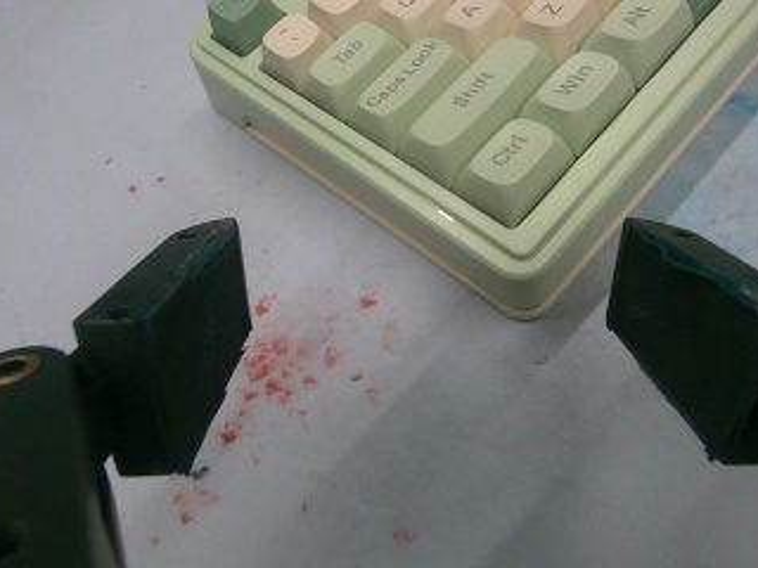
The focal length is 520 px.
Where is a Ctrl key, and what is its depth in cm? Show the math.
Position in the image: (522, 159)
Endpoints: (481, 208), (549, 130)
Apparent span = √((549 − 481)² + (208 − 130)²) = 103 px
Actual span ≈ 2.2 cm
Depth = focal length × actual span / apparent span = 520 × 2.2 / 103 = 11.1 cm
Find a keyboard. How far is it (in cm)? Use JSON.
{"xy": [491, 117], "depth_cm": 11.9}
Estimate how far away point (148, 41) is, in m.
0.231
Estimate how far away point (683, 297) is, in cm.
8.3
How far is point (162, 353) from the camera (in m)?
0.073
